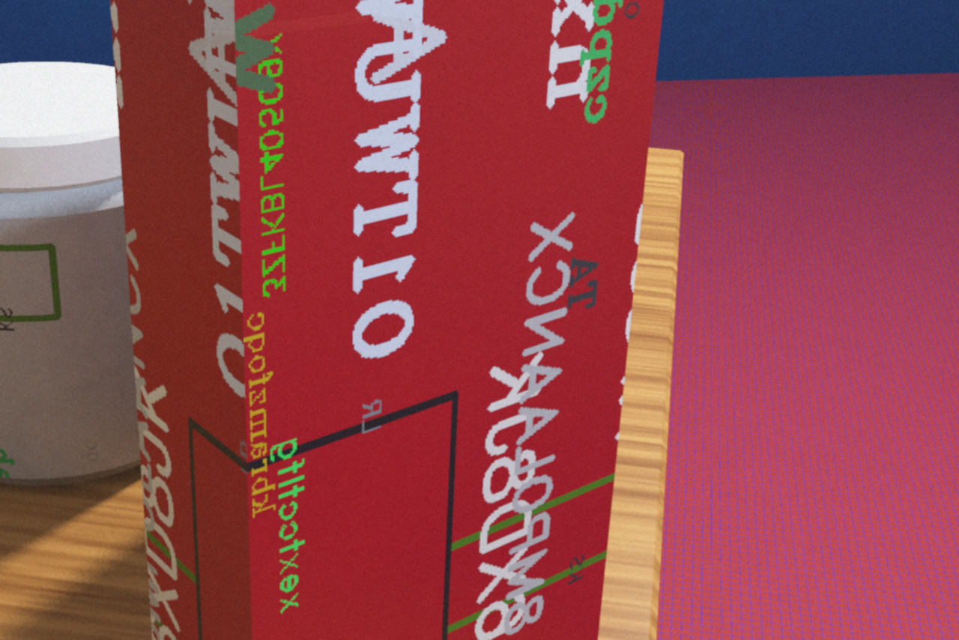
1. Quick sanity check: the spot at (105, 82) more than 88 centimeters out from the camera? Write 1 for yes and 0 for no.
0
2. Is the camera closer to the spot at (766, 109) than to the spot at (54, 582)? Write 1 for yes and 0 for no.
0
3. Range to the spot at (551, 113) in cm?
24.8 centimeters.
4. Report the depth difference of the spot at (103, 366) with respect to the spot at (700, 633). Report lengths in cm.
-137.5 centimeters.
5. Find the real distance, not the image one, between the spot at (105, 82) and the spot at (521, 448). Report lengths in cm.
19.5 centimeters.
